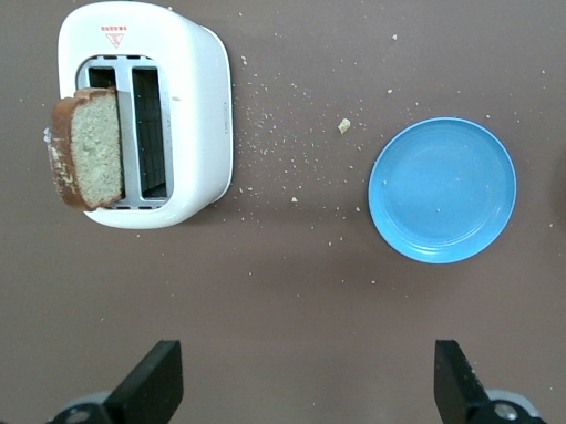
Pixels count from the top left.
Relative to the jaws, the side-to-side position of the toaster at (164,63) is 15.4 cm to the left.
From where the picture was taken, the toaster is about 40.5 cm away.
